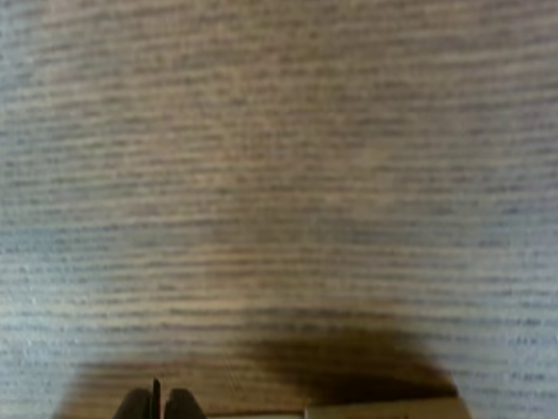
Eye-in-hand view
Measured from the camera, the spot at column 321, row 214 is 0.104 m away.
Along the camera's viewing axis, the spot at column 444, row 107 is 0.097 m out.
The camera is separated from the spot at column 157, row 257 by 0.107 m.
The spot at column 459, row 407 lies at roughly 0.117 m from the camera.
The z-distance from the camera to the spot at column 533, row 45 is 0.093 m.
